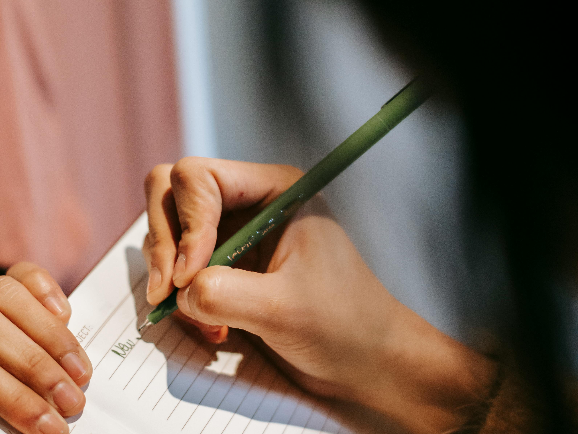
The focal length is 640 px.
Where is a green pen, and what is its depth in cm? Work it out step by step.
Position in the image: (309, 185)
Endpoints: (139, 331), (427, 84)
Apparent size = √((427 - 139)² + (331 - 84)²) = 379 px
Physical size ≈ 13.0 cm
Distance from the camera = focal length · physical size / apparent size = 640 · 13.0 / 379 = 22.0 cm
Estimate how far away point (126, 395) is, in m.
0.21
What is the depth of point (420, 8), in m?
0.13
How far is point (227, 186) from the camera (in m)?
0.24
